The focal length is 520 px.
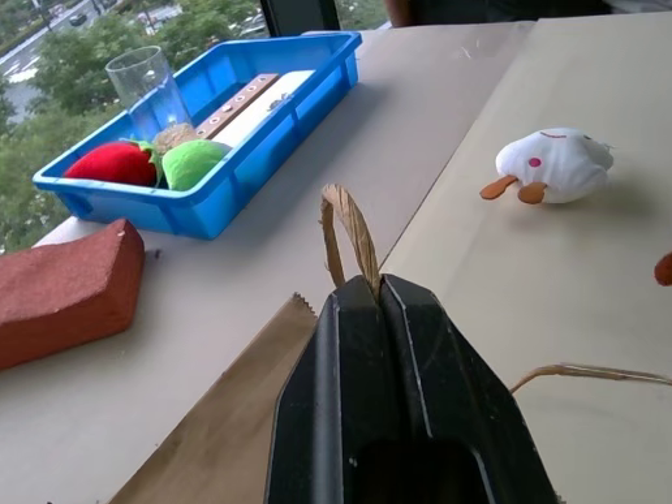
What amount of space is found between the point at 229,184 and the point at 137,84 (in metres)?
0.18

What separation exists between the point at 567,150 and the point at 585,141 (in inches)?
0.65

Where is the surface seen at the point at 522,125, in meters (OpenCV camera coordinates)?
(0.171, -0.116, 0.477)

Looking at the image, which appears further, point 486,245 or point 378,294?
point 486,245

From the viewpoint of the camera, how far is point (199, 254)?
44.7 centimetres

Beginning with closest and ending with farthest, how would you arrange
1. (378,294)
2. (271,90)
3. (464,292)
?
(378,294) < (464,292) < (271,90)

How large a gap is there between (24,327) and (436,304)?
386 millimetres

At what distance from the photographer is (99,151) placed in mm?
530

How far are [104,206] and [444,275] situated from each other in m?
0.33

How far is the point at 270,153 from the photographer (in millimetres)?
505

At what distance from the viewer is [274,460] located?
6.0 centimetres

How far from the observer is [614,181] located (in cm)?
38.3

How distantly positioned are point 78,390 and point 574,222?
0.37 metres

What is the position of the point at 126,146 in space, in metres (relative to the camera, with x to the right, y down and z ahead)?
(-0.217, -0.109, 0.533)

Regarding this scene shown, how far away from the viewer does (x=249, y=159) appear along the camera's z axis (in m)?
0.48

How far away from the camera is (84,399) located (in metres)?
0.35

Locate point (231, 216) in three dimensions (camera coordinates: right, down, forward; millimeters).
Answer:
(-96, -32, 469)

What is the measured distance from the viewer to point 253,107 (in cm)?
58.2

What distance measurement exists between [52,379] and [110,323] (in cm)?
5.8

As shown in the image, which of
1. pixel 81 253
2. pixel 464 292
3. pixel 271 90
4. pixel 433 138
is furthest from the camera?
pixel 271 90

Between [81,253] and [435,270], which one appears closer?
[435,270]

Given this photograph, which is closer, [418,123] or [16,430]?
[16,430]

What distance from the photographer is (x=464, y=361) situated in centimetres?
6.8
